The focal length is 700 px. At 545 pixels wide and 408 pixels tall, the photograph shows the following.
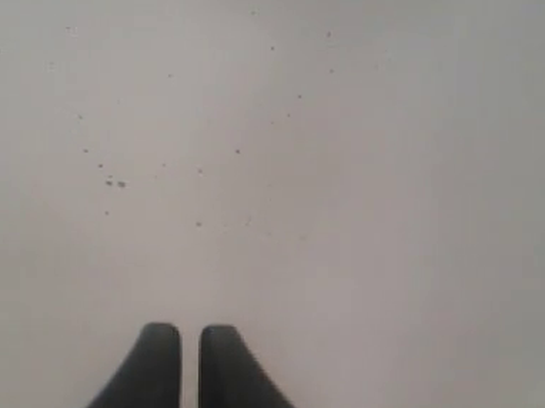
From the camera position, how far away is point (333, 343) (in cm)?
57.8

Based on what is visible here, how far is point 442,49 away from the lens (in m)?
0.427

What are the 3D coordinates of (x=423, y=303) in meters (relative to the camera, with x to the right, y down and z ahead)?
(0.117, 0.078, 0.565)

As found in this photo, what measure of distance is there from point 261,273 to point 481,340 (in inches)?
8.17

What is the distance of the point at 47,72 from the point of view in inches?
15.43

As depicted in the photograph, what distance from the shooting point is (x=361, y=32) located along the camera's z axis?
410 millimetres

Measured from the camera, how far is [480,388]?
25.26 inches

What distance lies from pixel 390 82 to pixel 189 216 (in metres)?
0.155

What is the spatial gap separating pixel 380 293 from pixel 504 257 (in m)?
0.094

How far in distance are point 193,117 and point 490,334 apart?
0.328m

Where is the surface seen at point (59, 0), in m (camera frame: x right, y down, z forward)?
(-0.115, -0.110, 0.371)

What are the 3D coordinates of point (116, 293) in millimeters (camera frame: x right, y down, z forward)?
(-115, 66, 508)

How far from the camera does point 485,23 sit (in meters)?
0.422

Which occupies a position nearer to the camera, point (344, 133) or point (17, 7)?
point (17, 7)

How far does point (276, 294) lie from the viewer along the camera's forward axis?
53.2 centimetres

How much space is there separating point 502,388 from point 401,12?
1.254ft

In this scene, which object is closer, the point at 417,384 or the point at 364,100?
the point at 364,100

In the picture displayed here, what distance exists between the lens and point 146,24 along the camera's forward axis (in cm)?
38.3

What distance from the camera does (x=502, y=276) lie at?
56.0cm

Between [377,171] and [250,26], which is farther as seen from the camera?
[377,171]

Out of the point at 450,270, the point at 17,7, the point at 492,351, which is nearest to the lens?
the point at 17,7

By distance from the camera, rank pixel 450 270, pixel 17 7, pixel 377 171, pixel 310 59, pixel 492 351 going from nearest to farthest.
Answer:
pixel 17 7
pixel 310 59
pixel 377 171
pixel 450 270
pixel 492 351

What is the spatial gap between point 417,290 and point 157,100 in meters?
0.262
